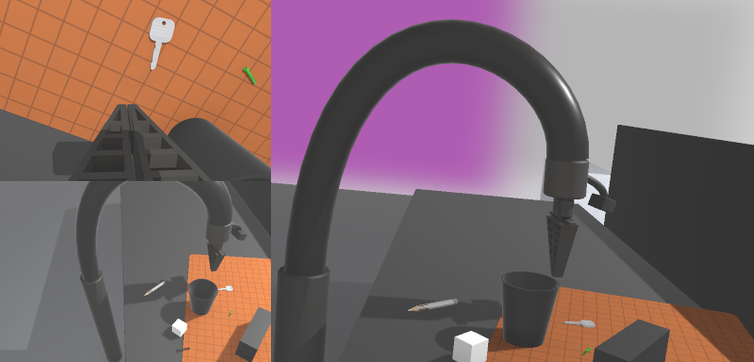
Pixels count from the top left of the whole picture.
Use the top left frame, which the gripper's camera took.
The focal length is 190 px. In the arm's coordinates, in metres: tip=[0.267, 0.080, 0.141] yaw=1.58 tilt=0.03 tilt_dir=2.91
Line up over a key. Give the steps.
Key: pixel (160, 36)
Spot straight below the gripper: (121, 79)
Gap right in the picture ≈ 0.038 m
Gap up in the picture ≈ 0.046 m
Picture right, in the arm's axes = (cos(yaw), sin(yaw)) = (cos(1.58), sin(1.58)) = (-0.009, 1.000)
Picture up, in the arm's axes = (-sin(yaw), cos(yaw)) = (-1.000, -0.009)
Move = gap right × picture right + gap up × picture up = 0.038 × (-0.009, 1.000) + 0.046 × (-1.000, -0.009) = (-0.046, 0.038) m
Target = tip + move = (0.267, 0.080) + (-0.046, 0.038) = (0.221, 0.118) m
Distance to move = √((-0.046)² + 0.038²) = 0.060 m
Lined up already (within 0.02 m)? 0.060 ≥ 0.02, so no
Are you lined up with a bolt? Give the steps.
Bolt: pixel (250, 75)
Spot straight below the gripper: (121, 79)
Gap right in the picture ≈ 0.139 m
Gap up in the picture ≈ 0.004 m
Picture right, in the arm's axes = (cos(yaw), sin(yaw)) = (cos(1.58), sin(1.58)) = (-0.009, 1.000)
Picture up, in the arm's axes = (-sin(yaw), cos(yaw)) = (-1.000, -0.009)
Move = gap right × picture right + gap up × picture up = 0.139 × (-0.009, 1.000) + 0.004 × (-1.000, -0.009) = (-0.005, 0.139) m
Target = tip + move = (0.267, 0.080) + (-0.005, 0.139) = (0.262, 0.219) m
Distance to move = √((-0.005)² + 0.139²) = 0.139 m
Lined up (within 0.02 m)? 0.139 ≥ 0.02, so no
